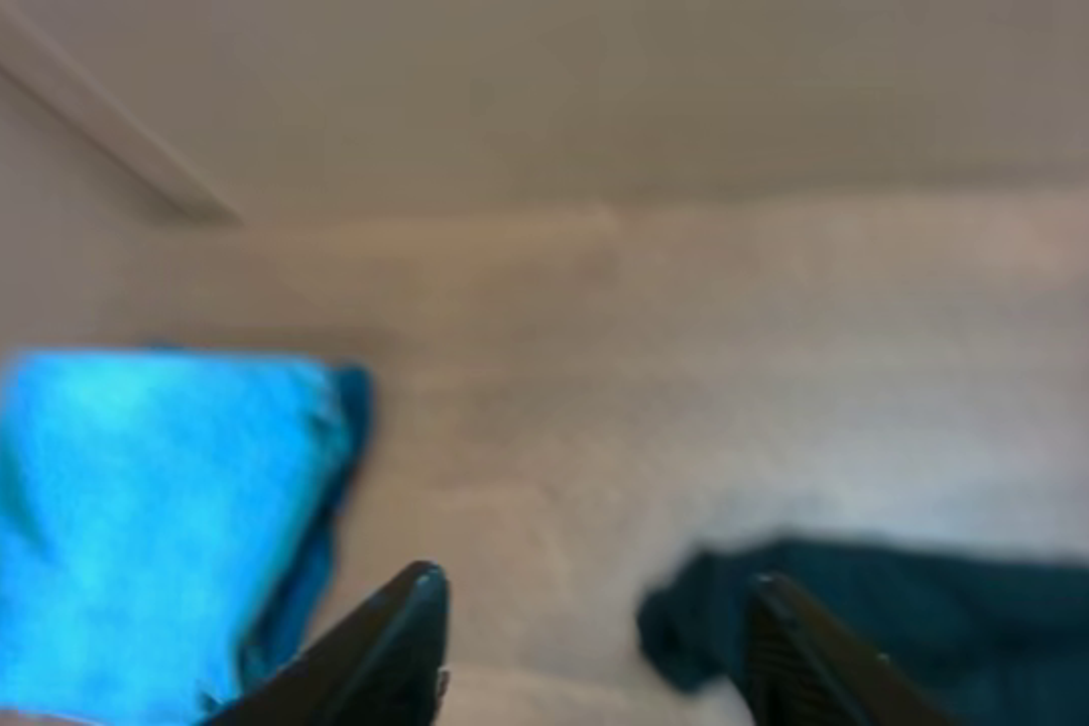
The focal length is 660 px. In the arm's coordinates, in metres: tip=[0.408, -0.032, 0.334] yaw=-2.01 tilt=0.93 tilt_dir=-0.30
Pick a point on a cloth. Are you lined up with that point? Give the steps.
Cloth: pixel (1035, 644)
Where the gripper would land if lowered straight down: (695, 667)
Offset right in the picture ≈ 0.189 m
Offset up in the picture ≈ 0.011 m
Picture right, in the arm's axes = (cos(yaw), sin(yaw)) = (cos(-2.01), sin(-2.01)) = (-0.425, -0.905)
Picture up, in the arm's axes = (-sin(yaw), cos(yaw)) = (0.905, -0.425)
Move = offset right * picture right + offset up * picture up = 0.189 * (-0.425, -0.905) + 0.011 * (0.905, -0.425) = (-0.070, -0.176) m
Target = tip + move = (0.408, -0.032) + (-0.070, -0.176) = (0.338, -0.208) m
Length of the move = sqrt((-0.070)^2 + (-0.176)^2) = 0.189 m
Lined up (within 0.02 m)? 0.189 >= 0.02, so no
